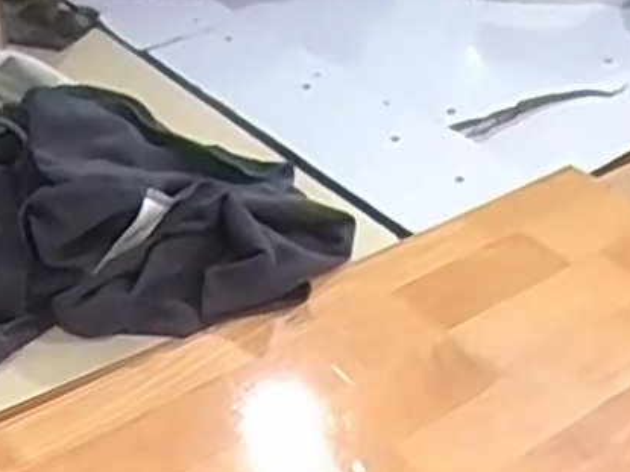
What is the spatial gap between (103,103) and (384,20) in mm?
709

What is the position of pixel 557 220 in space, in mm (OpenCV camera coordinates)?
(192, -12, 817)

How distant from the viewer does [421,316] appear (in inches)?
28.18

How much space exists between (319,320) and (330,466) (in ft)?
0.456

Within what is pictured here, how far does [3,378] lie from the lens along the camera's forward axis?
0.643 m

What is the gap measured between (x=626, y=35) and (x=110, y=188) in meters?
0.757

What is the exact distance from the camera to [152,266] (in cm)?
69.4

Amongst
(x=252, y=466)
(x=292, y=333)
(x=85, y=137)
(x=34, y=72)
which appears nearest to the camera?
(x=252, y=466)

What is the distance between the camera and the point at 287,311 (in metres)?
0.710

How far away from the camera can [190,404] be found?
63.2cm

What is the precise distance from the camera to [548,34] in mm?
1264

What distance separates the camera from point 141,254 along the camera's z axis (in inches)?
27.52

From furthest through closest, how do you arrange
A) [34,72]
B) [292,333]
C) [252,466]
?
[34,72]
[292,333]
[252,466]

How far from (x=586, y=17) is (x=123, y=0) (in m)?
0.560

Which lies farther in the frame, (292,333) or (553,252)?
(553,252)

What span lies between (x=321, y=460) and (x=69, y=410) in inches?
6.33

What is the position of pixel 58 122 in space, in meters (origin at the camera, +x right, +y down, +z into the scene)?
(-0.202, -0.090, 0.779)

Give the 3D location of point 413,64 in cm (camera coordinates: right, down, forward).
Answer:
(14.6, -25.5, 151.3)

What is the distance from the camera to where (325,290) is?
73.1 cm

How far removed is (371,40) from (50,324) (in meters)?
0.877

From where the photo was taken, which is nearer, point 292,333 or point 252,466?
point 252,466

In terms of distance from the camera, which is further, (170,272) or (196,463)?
(170,272)

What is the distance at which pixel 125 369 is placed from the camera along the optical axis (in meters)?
0.655
